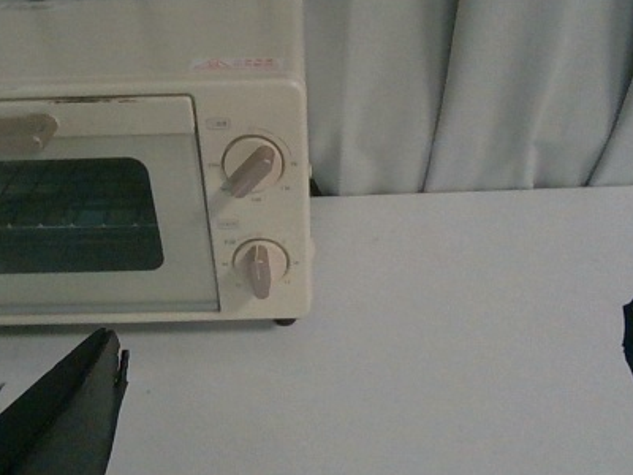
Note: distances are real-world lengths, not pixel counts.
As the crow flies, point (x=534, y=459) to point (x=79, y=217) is 12.5 inches.
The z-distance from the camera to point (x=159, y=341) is 18.4 inches.
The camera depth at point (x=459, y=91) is 22.0 inches.
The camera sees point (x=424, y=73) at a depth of 22.1 inches.
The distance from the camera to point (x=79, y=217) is 15.7 inches.
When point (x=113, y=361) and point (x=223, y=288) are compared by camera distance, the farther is point (x=223, y=288).
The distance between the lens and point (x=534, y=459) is 15.4 inches.
